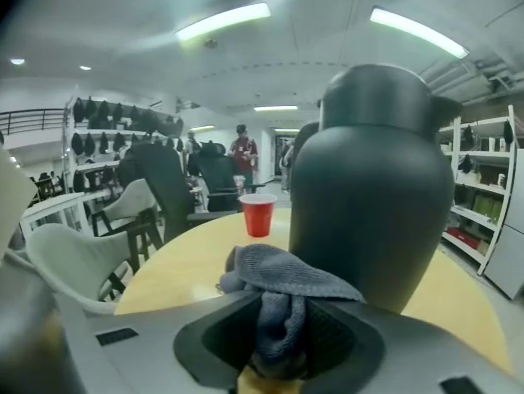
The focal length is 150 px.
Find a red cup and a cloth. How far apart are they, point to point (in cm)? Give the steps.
Red cup: at (259, 215), depth ~ 28.9 cm
Cloth: at (284, 290), depth ~ 8.4 cm
Gap in the image plane ~ 6.6 cm
Depth gap = 28.9 - 8.4 = 20.5 cm
Straight-line distance = sqrt(gap in the image plane**2 + depth gap**2) = sqrt(6.6**2 + 20.5**2) = 21.5 cm
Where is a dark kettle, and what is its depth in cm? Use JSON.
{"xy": [373, 204], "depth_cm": 7.4}
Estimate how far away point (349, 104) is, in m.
0.08
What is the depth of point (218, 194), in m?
1.19
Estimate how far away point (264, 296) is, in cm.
8.5
